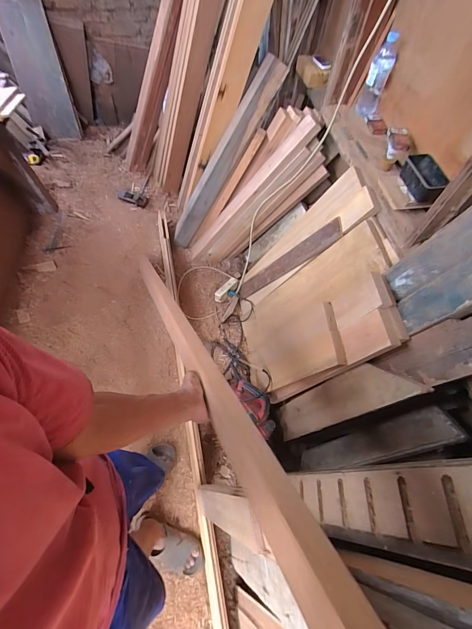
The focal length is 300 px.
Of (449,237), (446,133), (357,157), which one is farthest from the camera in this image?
(357,157)

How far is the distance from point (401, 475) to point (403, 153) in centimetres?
87.9

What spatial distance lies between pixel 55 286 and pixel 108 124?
4.427 ft

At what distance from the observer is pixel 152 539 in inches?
40.02

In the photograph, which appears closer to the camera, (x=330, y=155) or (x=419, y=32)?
(x=419, y=32)

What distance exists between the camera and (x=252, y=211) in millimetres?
1433

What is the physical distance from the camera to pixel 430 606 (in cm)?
36.5

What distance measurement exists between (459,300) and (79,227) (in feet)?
5.968

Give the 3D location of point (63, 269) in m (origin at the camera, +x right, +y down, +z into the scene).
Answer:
(-0.925, -0.239, 1.632)

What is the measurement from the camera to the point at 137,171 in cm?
192.0

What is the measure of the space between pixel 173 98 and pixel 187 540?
2105 millimetres

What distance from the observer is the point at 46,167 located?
1813 millimetres

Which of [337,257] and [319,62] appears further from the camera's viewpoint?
[319,62]

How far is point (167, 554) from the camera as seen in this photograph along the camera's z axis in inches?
41.96

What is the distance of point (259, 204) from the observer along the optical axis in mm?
1406

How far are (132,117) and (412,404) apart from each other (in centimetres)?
231.0

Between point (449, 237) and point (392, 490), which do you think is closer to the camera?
point (392, 490)

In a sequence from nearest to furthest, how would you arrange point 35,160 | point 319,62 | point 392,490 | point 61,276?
1. point 392,490
2. point 319,62
3. point 61,276
4. point 35,160

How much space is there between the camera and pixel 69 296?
1566 mm

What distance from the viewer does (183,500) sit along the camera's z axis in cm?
116.7

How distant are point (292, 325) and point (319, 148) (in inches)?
28.33

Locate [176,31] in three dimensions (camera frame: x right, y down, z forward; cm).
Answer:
(-25.7, -121.9, 131.0)

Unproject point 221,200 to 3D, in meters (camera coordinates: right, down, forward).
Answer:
(-0.071, -0.554, 1.478)
